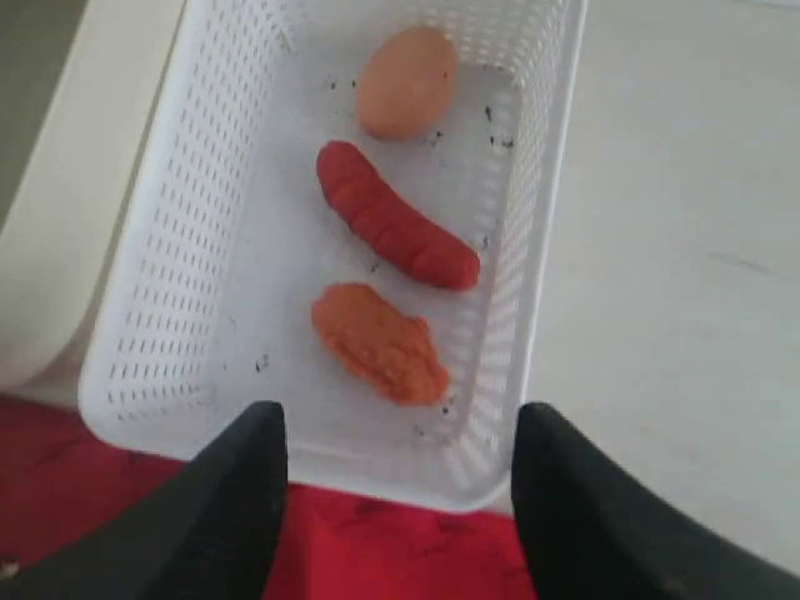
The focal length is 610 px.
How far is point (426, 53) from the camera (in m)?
0.287
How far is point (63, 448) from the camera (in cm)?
28.1
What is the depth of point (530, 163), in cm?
25.0
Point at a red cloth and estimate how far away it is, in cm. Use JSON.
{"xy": [348, 546], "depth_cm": 26.6}
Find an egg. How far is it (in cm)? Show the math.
Pixel: (406, 81)
Edge pixels: (408, 29), (408, 138)
Span in pixels = 138 - 29 = 109 px
True span: about 5.0 cm
Distance from the camera = focal length * true span / span in pixels = 610 * 5.0 / 109 = 28.0 cm
